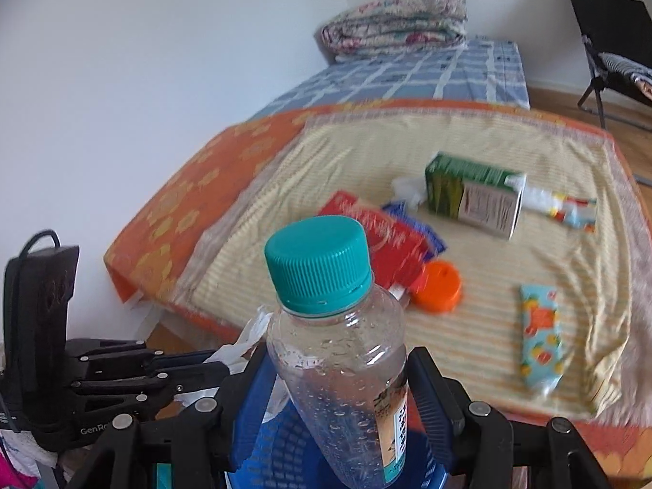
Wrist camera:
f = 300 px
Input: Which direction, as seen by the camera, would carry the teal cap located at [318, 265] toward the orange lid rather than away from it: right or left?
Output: right
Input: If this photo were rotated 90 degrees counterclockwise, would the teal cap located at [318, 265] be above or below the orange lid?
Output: below
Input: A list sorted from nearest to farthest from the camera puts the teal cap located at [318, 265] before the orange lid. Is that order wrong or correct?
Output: correct
